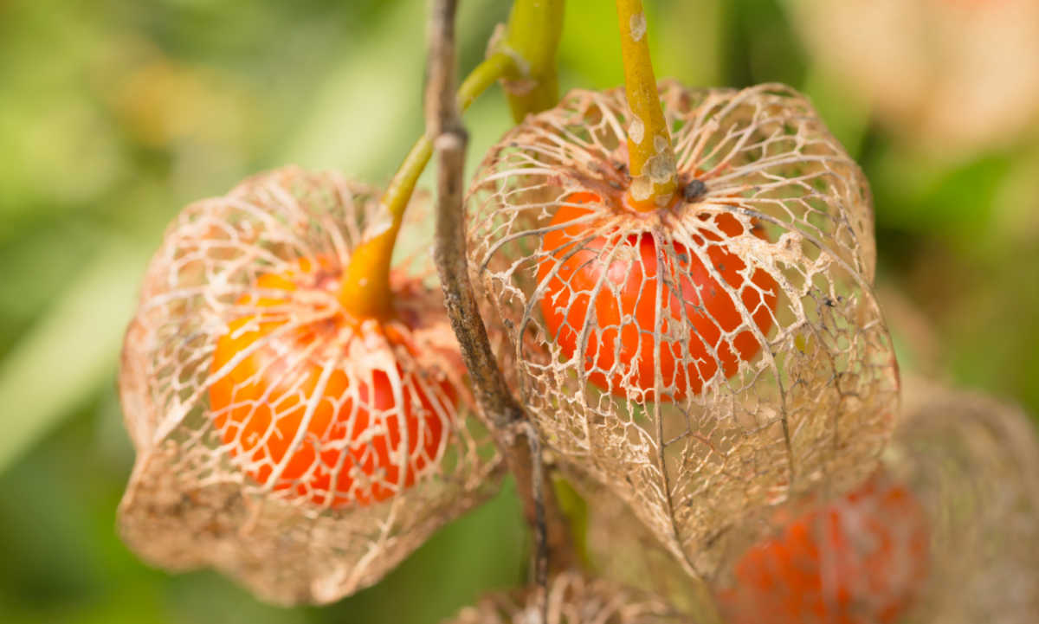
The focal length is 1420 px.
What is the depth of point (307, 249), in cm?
11.6
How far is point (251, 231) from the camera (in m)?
0.116
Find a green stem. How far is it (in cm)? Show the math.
Pixel: (395, 202)
Endpoints: (347, 310), (499, 52)
Size in pixels = sqrt((499 - 347)**2 + (310 - 52)**2) = 299 px
Actual size ~ 2.2 cm
Distance from the camera = focal length * actual size / size in pixels = 1420 * 2.2 / 299 = 10.4 cm
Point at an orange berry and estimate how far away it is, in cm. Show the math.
Pixel: (321, 402)
Endpoints: (228, 331), (421, 472)
Size in pixels = sqrt((421 - 228)**2 + (472 - 331)**2) = 239 px
Actual size ~ 1.8 cm
Distance from the camera = focal length * actual size / size in pixels = 1420 * 1.8 / 239 = 10.7 cm
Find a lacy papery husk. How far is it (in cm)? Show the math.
Pixel: (705, 244)
Endpoints: (567, 99), (804, 489)
Size in pixels = sqrt((804 - 567)**2 + (489 - 99)**2) = 456 px
Actual size ~ 3.2 cm
Distance from the camera = focal length * actual size / size in pixels = 1420 * 3.2 / 456 = 10.0 cm
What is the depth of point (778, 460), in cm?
10.0
